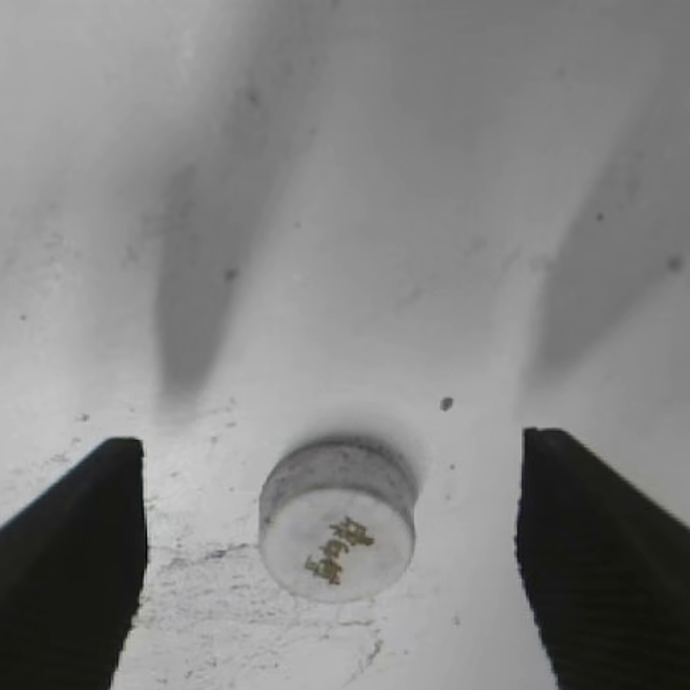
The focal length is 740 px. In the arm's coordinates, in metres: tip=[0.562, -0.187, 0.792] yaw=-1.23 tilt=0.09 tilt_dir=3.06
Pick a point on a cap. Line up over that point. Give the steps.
Cap: at (338, 520)
Where the gripper would land: (339, 439)
Gap right in the image ~ 0.000 m
Gap up in the image ~ -0.012 m
Image right, in the arm's axes = (cos(yaw), sin(yaw)) = (cos(-1.23), sin(-1.23)) = (0.334, -0.942)
Image up, in the arm's axes = (-sin(yaw), cos(yaw)) = (0.942, 0.334)
Move = gap right * image right + gap up * image up = 0.000 * (0.334, -0.942) + (-0.012) * (0.942, 0.334) = (-0.011, -0.004) m
New position = tip + move = (0.562, -0.187) + (-0.011, -0.004) = (0.551, -0.191) m
Length of the move = sqrt((-0.011)**2 + (-0.004)**2) = 0.012 m
Lined up to begin with (within 0.02 m)? 0.012 < 0.02, so yes
